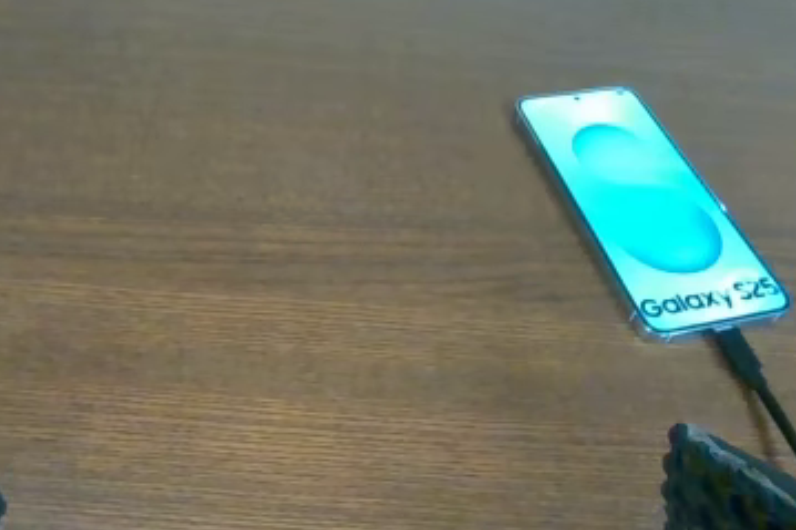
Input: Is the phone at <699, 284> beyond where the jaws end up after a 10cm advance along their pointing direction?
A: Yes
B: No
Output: A
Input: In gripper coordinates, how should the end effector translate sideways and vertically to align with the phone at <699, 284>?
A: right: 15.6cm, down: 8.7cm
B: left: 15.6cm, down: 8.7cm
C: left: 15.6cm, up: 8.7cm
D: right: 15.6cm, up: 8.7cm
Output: A
